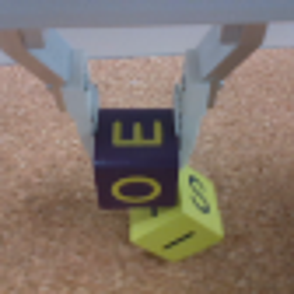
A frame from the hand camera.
Question: How wide is the purple block at (134,152), for grasping purposes? Round it.
Answer: 0.04 m

